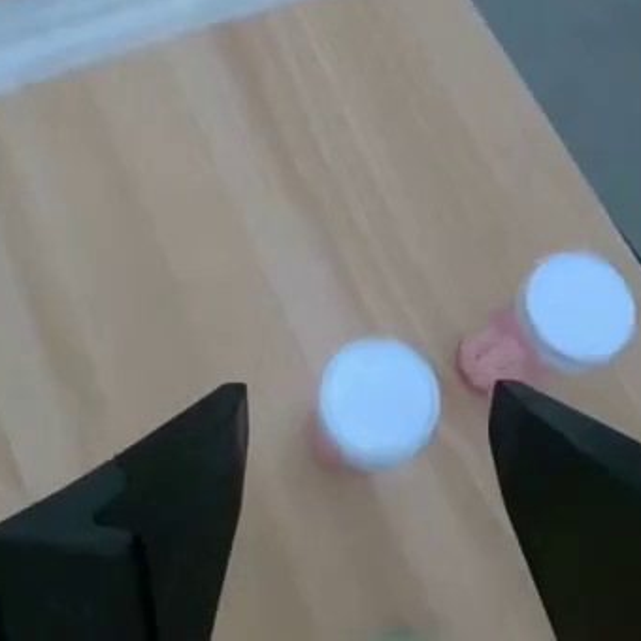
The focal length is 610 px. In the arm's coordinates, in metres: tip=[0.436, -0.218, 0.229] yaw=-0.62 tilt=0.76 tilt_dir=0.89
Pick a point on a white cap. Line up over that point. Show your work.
White cap: at (379, 393)
Where the gripper would land: (360, 431)
Offset right in the image ≈ 0.004 m
Offset up in the image ≈ 0.008 m
Image right, in the arm's axes = (cos(yaw), sin(yaw)) = (cos(-0.62), sin(-0.62)) = (0.814, -0.581)
Image up, in the arm's axes = (-sin(yaw), cos(yaw)) = (0.581, 0.814)
Move = offset right × image right + offset up × image up = 0.004 × (0.814, -0.581) + 0.008 × (0.581, 0.814) = (0.008, 0.004) m
Goal = tip + move = (0.436, -0.218) + (0.008, 0.004) = (0.444, -0.214) m
Distance to move = √(0.008² + 0.004²) = 0.009 m
Lined up to begin with (within 0.02 m)? 0.009 < 0.02, so yes
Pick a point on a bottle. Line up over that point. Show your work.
Bottle: at (564, 328)
Where the gripper would land: (360, 431)
Offset right in the image ≈ 0.048 m
Offset up in the image ≈ 0.024 m
Image right, in the arm's axes = (cos(yaw), sin(yaw)) = (cos(-0.62), sin(-0.62)) = (0.814, -0.581)
Image up, in the arm's axes = (-sin(yaw), cos(yaw)) = (0.581, 0.814)
Move = offset right × image right + offset up × image up = 0.048 × (0.814, -0.581) + 0.024 × (0.581, 0.814) = (0.053, -0.008) m
Goal = tip + move = (0.436, -0.218) + (0.053, -0.008) = (0.489, -0.226) m
Distance to move = √(0.053² + (-0.008)²) = 0.054 m
Lined up to begin with (within 0.02 m)? 0.054 ≥ 0.02, so no
